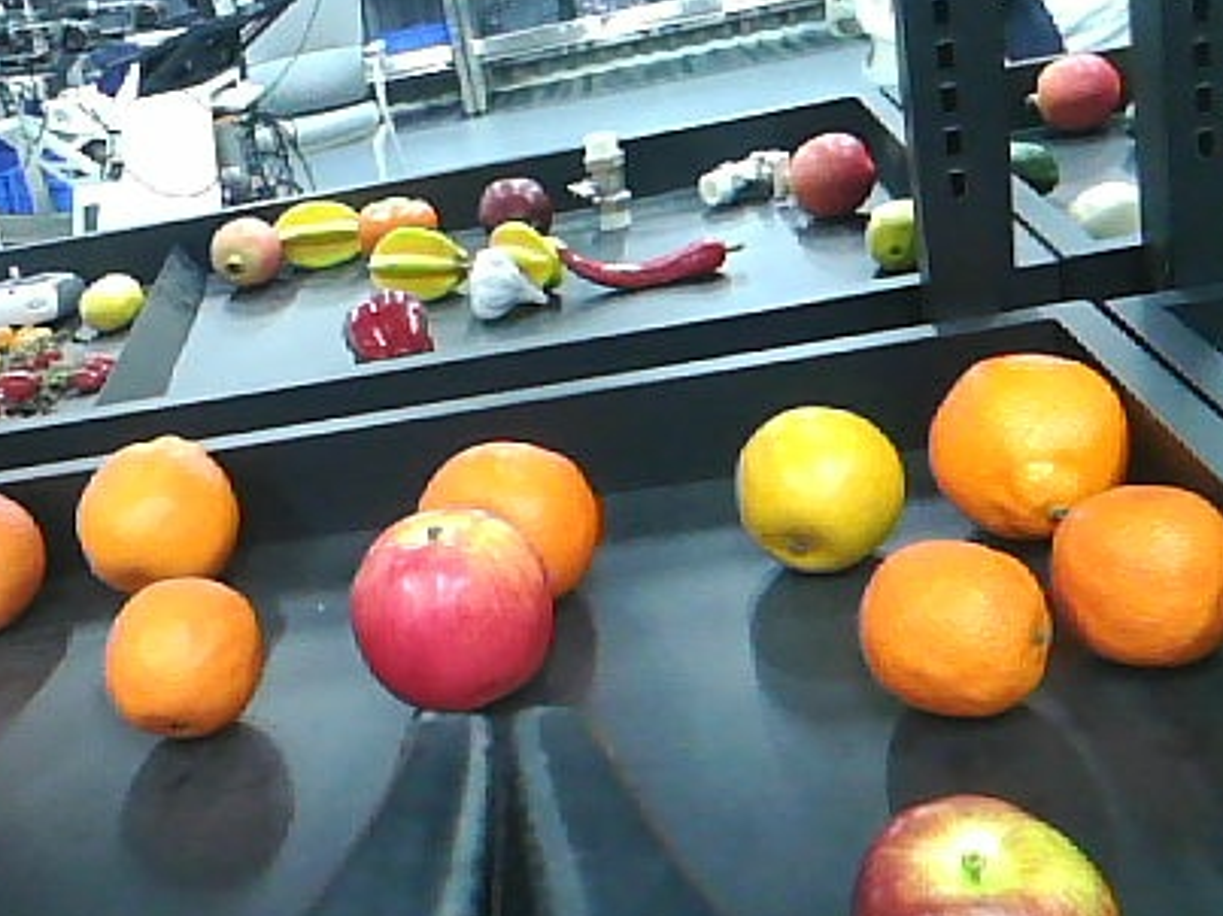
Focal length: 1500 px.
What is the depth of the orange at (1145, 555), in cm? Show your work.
Actual span ≈ 7.4 cm
Endpoints: (1145, 486), (1145, 665)
Span in the image = 665 - 486 = 179 px
Depth = focal length · actual span / span in the image = 1500 · 7.4 / 179 = 62.0 cm
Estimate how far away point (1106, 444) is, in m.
0.726
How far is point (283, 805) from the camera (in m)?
0.667
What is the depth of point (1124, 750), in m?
0.588
